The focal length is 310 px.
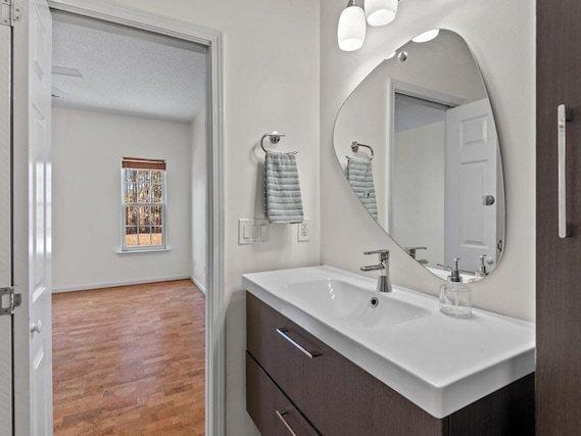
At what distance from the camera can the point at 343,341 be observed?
2.58 feet

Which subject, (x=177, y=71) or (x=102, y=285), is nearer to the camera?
(x=177, y=71)

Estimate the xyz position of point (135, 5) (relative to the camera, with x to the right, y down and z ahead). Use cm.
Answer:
(-68, -93, 131)

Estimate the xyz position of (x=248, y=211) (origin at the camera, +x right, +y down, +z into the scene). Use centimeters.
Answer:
(-22, -3, 155)

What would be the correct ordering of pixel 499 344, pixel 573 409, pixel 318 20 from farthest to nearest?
pixel 318 20, pixel 499 344, pixel 573 409

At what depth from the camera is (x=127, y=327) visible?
9.97ft

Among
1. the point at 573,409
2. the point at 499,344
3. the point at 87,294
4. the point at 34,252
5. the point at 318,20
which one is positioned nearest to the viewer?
the point at 573,409

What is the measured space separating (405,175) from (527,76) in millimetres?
483

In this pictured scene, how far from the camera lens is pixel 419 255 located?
122cm

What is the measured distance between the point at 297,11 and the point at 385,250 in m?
1.39

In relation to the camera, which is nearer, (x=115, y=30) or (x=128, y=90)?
(x=115, y=30)

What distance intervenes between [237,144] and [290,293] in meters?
0.77

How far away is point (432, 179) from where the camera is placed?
118cm

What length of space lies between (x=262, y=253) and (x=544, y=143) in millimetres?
1210

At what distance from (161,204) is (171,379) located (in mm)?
3335

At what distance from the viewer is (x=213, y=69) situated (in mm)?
1451

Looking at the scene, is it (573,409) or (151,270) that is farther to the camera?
(151,270)

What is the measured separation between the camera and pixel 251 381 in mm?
1415

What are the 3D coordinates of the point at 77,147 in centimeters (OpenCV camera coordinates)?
(-307, -101, 425)

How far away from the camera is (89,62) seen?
114 inches

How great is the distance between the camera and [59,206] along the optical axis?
413cm

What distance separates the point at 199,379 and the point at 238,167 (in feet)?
5.26

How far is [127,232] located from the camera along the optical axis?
4.71m
